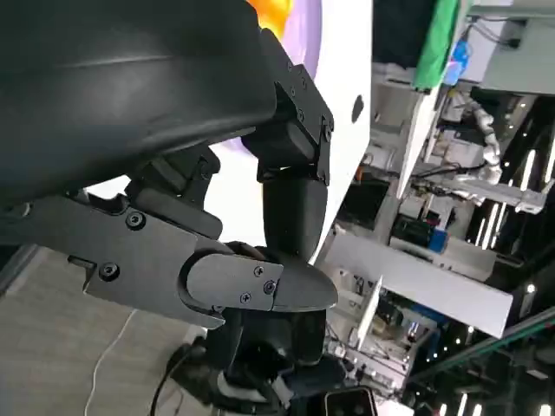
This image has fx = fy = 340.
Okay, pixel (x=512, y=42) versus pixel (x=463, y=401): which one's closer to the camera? pixel (x=512, y=42)
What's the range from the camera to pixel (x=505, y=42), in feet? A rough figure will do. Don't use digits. four feet
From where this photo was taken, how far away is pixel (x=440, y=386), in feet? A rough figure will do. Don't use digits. fifteen feet
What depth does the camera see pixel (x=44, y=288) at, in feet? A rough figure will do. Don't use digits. three feet
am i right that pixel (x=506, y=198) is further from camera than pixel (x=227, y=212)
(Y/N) Y
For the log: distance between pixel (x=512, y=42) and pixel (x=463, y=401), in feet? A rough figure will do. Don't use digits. fifteen feet
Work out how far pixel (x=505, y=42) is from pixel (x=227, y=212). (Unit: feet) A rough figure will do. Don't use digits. five feet
